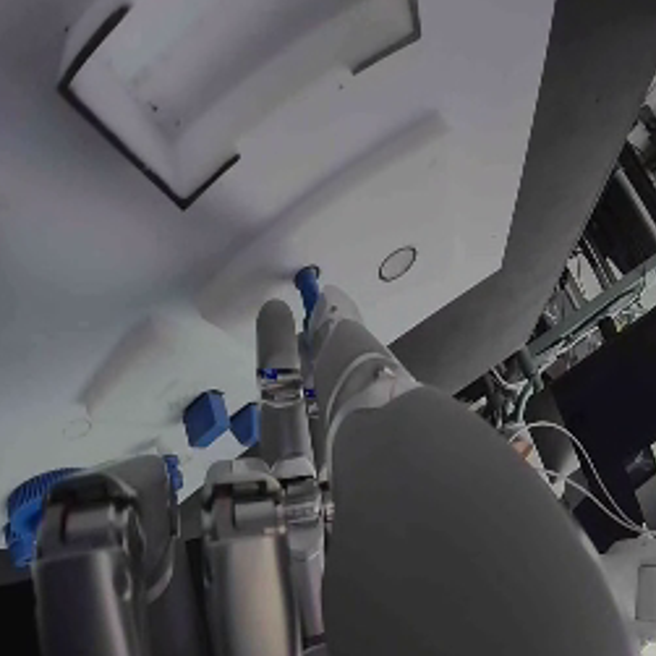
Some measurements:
Need the closer of the spot at pixel (411,87) and the spot at pixel (487,184) to the camera. Tell me briefly.
The spot at pixel (411,87), by the look of it.

How far does the camera sit from the spot at pixel (223,427)? Tell me briefly.
Depth: 18.0 centimeters.

Let me know the depth of the spot at pixel (252,184). Tell me briefly.
Somewhere near 11.3 centimeters.

